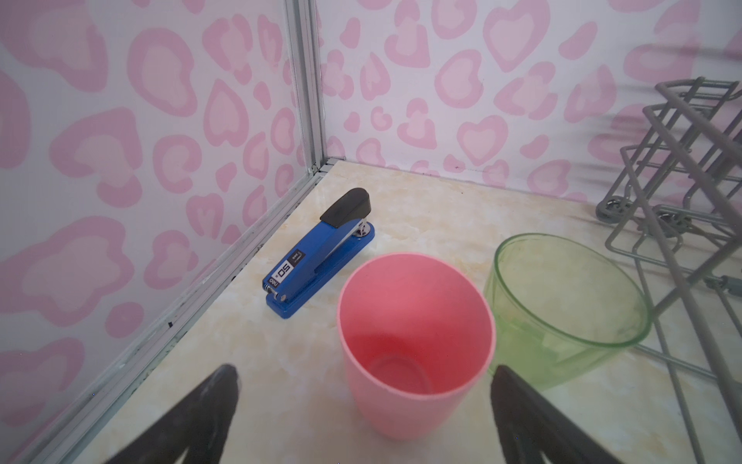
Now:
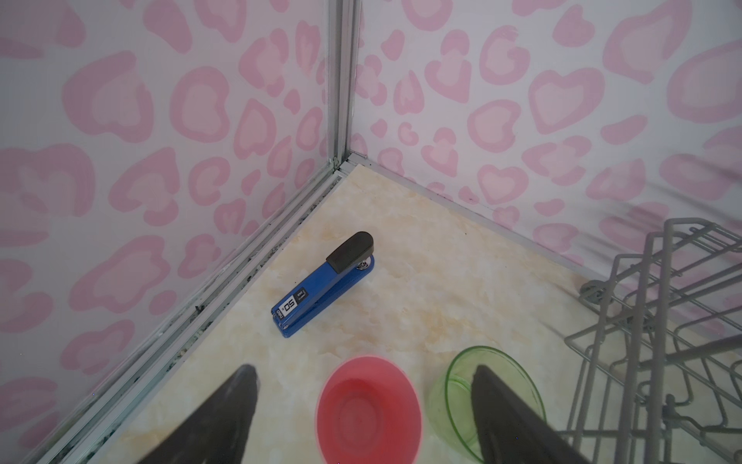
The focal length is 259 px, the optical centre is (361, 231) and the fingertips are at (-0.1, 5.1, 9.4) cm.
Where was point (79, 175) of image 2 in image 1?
[10, 113]
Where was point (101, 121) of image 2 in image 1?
[42, 53]
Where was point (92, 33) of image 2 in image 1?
out of view
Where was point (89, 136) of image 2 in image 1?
[25, 67]
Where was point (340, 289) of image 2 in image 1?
[342, 258]
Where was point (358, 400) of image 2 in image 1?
[389, 366]
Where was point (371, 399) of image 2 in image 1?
[405, 360]
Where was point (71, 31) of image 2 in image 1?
out of view
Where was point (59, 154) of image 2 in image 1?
out of view
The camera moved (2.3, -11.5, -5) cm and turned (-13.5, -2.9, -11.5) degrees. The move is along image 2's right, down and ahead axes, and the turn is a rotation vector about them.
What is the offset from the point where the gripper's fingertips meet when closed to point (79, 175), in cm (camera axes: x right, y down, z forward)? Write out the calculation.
Same point in image 1: (10, 113)
Lens distortion: small
Corrected for the turn = (10, 113) rotated by (13.5, 2.9, 11.5) degrees = (25, -39)
Shift in y = -39 − 175 = -214 px
Pixels from centre = -39 − 231 = -270 px
Depth = (focal length × move down − pixels from centre × move ahead) / shift = (259 × (-11.5) − (-270) × (-5)) / (-214) = (-2978.5 − 1350) / (-214) = -4328.5 / (-214) = 20.2 cm
Right of the camera ≈ -22.1 cm
Down from the camera ≈ -4.1 cm
From the fingertips = (right, down, depth) − fingertips = (-22.1, -4.1, 20.2) − (-0.1, 5.1, 9.4) = (-22.0, -9.2, 10.8) cm
Would closing now pinch that exact spot? no
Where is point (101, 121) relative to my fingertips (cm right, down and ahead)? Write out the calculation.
Same point in image 1: (42, 53)
Lens distortion: small
Corrected for the turn = (42, 53) rotated by (13.5, 2.9, 11.5) degrees = (53, -118)
Shift in y = -118 − 121 = -239 px
Pixels from centre = -118 − 231 = -349 px
Depth = (focal length × move down − pixels from centre × move ahead) / shift = (259 × (-11.5) − (-349) × (-5)) / (-239) = (-2978.5 − 1745) / (-239) = -4723.5 / (-239) = 19.8 cm
Right of the camera ≈ -19.9 cm
Down from the camera ≈ -7.9 cm
From the fingertips = (right, down, depth) − fingertips = (-19.9, -7.9, 19.8) − (-0.1, 5.1, 9.4) = (-19.8, -13.0, 10.4) cm
Would closing now pinch that exact spot? no
